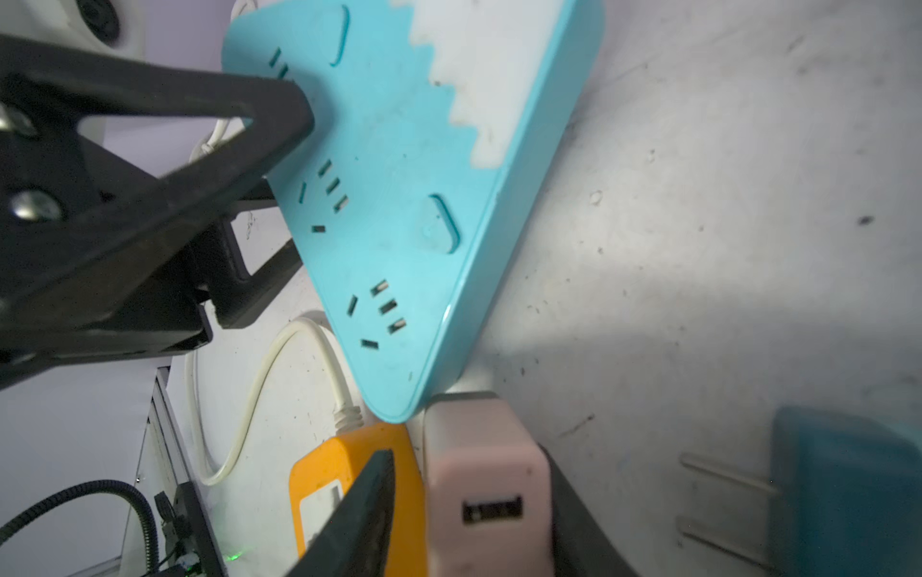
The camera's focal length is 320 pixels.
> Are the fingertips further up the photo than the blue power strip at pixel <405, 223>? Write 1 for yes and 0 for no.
0.
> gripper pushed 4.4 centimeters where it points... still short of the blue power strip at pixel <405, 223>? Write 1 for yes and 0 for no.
0
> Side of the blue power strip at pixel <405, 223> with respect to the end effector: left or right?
Confirmed: left.
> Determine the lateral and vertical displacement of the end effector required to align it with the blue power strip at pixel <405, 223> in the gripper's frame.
Shift 1.3 centimeters to the left and 5.9 centimeters up.
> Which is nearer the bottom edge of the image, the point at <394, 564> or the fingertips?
The point at <394, 564> is nearer the bottom of the image than the fingertips.
